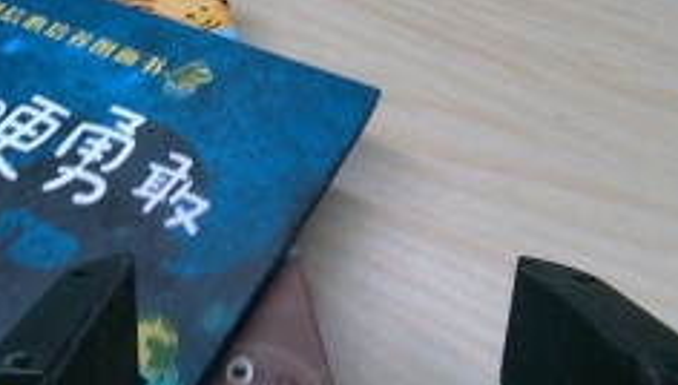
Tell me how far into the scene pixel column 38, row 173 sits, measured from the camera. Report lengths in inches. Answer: The camera is 6.4 in from pixel column 38, row 173.
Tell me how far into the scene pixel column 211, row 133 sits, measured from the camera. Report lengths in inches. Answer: The camera is 6.9 in from pixel column 211, row 133.
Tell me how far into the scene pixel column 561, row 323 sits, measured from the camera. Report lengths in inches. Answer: The camera is 3.4 in from pixel column 561, row 323.
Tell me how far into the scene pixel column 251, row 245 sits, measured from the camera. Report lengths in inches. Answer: The camera is 6.1 in from pixel column 251, row 245.
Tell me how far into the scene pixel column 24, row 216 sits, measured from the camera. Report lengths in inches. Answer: The camera is 6.0 in from pixel column 24, row 216.
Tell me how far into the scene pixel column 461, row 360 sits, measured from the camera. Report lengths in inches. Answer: The camera is 7.0 in from pixel column 461, row 360.
